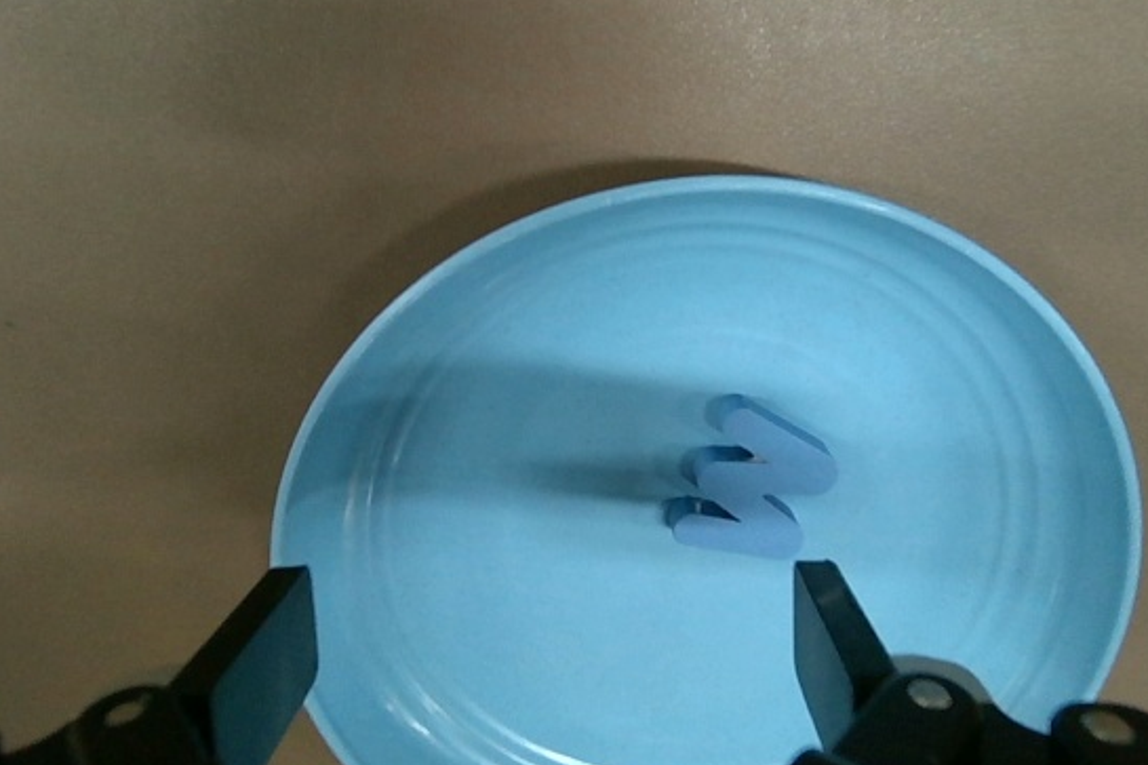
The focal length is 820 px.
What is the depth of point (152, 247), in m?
0.183
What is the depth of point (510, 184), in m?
0.180
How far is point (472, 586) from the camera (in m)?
0.205
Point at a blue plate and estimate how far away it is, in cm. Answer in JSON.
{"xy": [523, 626], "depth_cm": 20.9}
